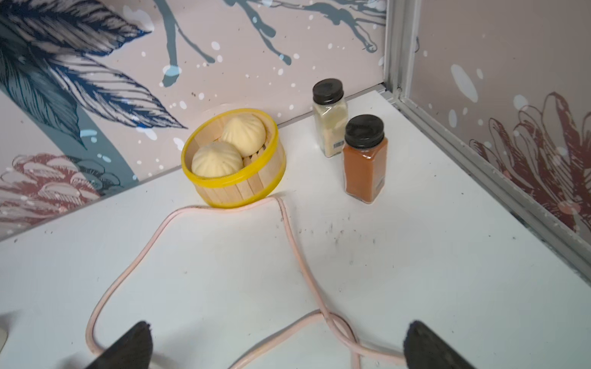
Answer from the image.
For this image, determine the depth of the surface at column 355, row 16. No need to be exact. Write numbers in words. Forty-nine centimetres.
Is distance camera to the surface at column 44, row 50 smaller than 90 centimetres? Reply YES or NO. YES.
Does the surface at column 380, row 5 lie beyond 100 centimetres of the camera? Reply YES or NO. NO.
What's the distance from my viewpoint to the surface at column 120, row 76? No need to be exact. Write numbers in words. Forty-two centimetres.
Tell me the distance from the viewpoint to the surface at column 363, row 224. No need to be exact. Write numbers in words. Thirty-four centimetres.
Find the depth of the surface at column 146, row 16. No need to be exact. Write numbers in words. Thirty-nine centimetres.
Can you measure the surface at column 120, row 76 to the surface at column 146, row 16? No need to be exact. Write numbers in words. Ten centimetres.
